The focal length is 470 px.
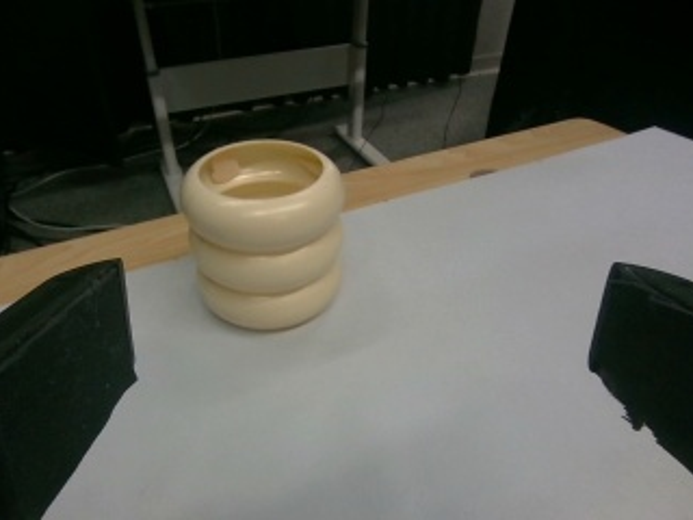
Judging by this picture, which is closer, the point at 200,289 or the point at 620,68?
the point at 200,289

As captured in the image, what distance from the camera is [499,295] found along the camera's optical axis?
35.4cm

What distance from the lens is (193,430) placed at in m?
0.257

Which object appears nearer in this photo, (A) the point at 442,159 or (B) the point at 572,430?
(B) the point at 572,430

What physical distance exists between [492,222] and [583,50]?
1036mm

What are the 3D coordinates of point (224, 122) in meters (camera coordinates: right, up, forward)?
(-0.558, 0.626, 2.107)

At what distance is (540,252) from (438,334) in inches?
5.37

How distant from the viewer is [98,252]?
407mm

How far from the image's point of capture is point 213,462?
244mm

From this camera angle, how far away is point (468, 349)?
0.312 m

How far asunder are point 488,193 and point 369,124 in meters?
1.751

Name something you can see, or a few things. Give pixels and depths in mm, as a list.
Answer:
- holder (265, 235): 265 mm

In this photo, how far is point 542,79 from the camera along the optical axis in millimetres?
1364

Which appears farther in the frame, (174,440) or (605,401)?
(605,401)

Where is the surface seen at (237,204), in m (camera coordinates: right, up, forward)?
(-0.062, 0.031, 0.262)

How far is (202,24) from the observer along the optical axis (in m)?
1.823

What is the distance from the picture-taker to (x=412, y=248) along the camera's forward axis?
396 millimetres

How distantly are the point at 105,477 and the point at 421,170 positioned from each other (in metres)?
0.432
